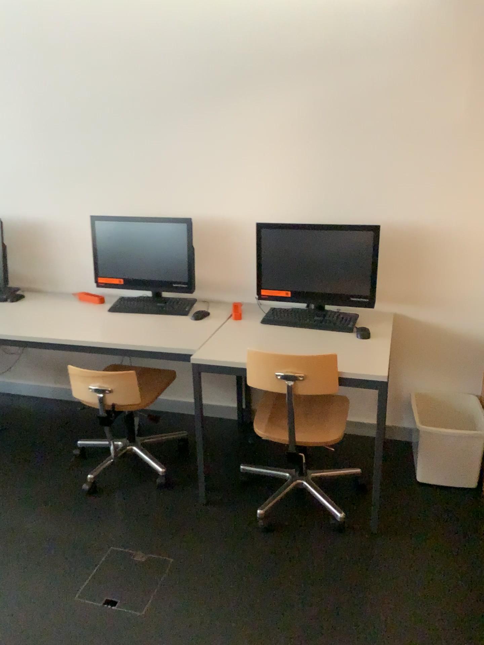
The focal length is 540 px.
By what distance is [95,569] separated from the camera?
2.11 meters

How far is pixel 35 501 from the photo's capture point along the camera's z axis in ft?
8.24

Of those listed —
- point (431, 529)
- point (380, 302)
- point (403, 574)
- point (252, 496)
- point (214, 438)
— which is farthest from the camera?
point (214, 438)

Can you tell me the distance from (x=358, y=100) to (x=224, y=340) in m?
1.27

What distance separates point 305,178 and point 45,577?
209 cm

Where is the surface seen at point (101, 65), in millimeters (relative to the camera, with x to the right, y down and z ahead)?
(-728, -1299, 2805)

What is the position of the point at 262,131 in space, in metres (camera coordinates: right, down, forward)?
(0.11, -0.91, 2.68)

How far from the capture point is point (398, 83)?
2443mm

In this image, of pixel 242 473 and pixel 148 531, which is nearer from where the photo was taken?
pixel 148 531

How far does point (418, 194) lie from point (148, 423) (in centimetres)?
191

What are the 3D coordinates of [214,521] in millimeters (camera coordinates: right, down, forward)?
(-117, 901, 2359)

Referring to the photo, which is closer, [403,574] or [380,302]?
[403,574]

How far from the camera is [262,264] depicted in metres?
2.65

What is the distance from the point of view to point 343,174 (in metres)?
2.63

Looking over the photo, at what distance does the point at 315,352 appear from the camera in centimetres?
220

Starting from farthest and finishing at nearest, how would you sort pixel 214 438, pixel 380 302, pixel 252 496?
pixel 214 438 → pixel 380 302 → pixel 252 496

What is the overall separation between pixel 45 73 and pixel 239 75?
1084 millimetres

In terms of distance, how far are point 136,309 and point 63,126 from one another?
3.57ft

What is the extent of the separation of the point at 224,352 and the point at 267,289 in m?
0.52

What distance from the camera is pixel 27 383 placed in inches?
140

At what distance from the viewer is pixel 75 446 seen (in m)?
2.90

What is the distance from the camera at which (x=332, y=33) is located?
246 centimetres
